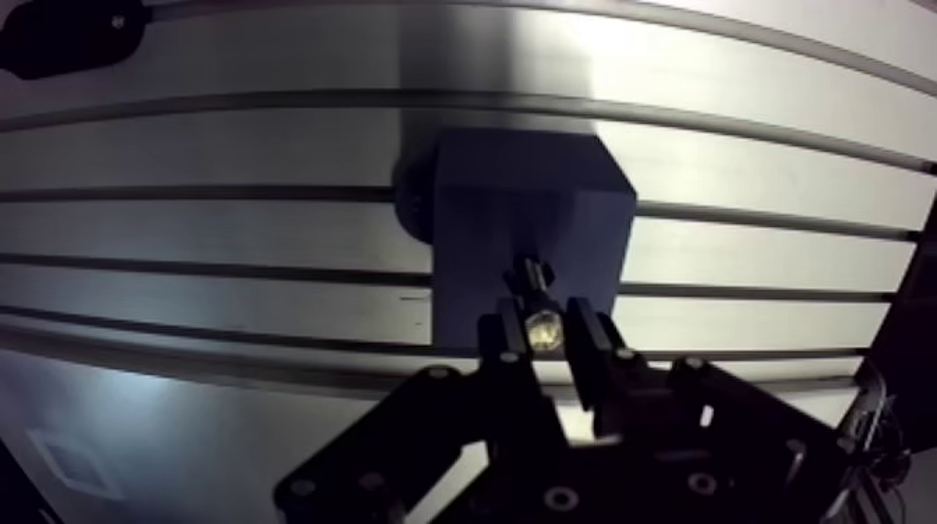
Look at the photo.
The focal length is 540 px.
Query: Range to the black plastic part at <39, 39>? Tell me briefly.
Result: 20.6 cm or so.
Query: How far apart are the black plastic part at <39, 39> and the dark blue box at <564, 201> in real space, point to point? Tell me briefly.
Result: 28.0 cm
